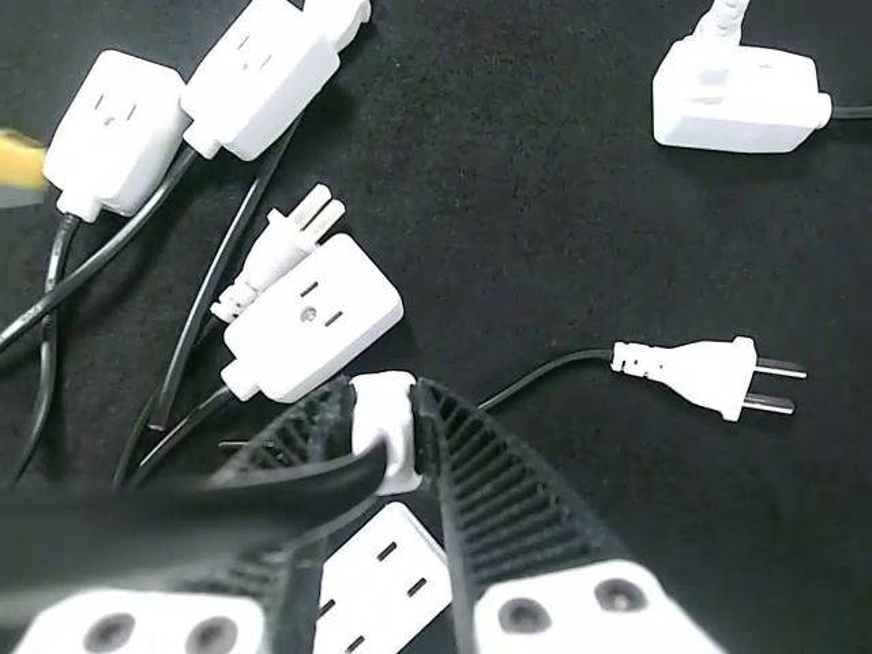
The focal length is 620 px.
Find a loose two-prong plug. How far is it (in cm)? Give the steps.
Pixel: (709, 376)
Edges: (707, 341), (710, 410)
Apparent size = √((710 − 707)² + (410 − 341)²) = 69 px
True size ≈ 2.0 cm
Distance from the camera = focal length × true size / apparent size = 620 × 2.0 / 69 = 18.0 cm
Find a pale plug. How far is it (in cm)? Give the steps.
Pixel: (278, 244)
Edges: (211, 311), (330, 192)
Apparent size = √((330 − 211)² + (311 − 192)²) = 168 px
True size ≈ 5.3 cm
Distance from the camera = focal length × true size / apparent size = 620 × 5.3 / 168 = 19.6 cm
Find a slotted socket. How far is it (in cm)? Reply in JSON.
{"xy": [382, 590], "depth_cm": 17.2}
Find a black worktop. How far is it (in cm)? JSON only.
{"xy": [545, 232], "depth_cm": 20.6}
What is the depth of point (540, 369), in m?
0.192
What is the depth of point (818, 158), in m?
0.210
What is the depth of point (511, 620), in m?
0.076
